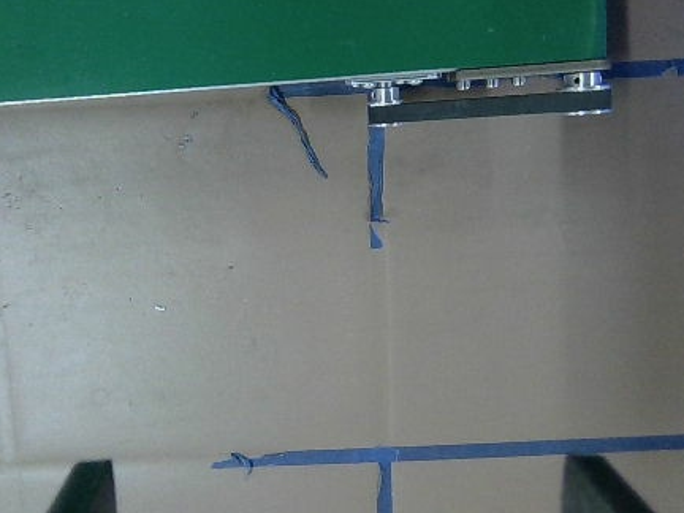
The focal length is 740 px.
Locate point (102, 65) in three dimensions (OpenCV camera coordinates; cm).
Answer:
(-12.2, -9.7, 36.3)

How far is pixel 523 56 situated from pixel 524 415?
0.237 metres

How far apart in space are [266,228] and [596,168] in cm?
20.6

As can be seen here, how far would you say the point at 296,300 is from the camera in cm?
47.0

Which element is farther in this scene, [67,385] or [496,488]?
[496,488]

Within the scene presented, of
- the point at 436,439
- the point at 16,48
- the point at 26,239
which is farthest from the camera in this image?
the point at 436,439

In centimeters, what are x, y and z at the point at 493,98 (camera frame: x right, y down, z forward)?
(7.9, -8.2, 38.8)

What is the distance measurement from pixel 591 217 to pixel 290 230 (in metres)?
0.186

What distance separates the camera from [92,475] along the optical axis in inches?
5.42

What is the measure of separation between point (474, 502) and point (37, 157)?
360mm

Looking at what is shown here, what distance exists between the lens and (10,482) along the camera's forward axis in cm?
48.4

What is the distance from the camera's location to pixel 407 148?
17.88 inches

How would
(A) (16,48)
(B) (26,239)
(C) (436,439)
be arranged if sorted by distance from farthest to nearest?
(C) (436,439), (B) (26,239), (A) (16,48)

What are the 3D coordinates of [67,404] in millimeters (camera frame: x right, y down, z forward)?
(-179, 97, 476)

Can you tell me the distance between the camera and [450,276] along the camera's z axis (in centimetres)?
47.3

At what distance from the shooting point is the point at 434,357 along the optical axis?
48.3 centimetres

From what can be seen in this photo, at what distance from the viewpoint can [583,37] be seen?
37.6cm

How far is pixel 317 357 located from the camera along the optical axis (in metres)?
0.479

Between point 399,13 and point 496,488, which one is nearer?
point 399,13

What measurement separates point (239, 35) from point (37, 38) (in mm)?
104

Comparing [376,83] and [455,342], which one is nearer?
[376,83]

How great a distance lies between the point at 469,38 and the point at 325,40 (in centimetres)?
7.3

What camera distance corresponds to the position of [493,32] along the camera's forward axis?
37.3 centimetres
